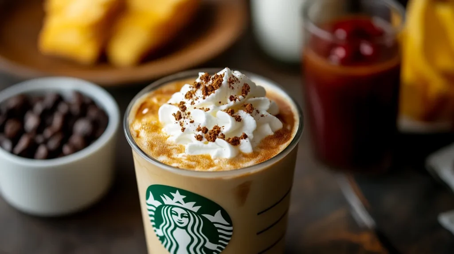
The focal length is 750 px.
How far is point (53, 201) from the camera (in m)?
0.478
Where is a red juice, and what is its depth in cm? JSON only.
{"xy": [352, 94], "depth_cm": 50.6}
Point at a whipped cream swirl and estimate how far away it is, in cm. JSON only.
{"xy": [220, 115], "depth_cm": 37.7}
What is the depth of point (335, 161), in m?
0.545
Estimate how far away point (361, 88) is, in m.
0.502
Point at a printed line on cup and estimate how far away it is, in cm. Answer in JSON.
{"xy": [276, 202], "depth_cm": 39.3}
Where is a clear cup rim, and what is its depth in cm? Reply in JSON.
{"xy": [217, 172], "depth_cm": 35.7}
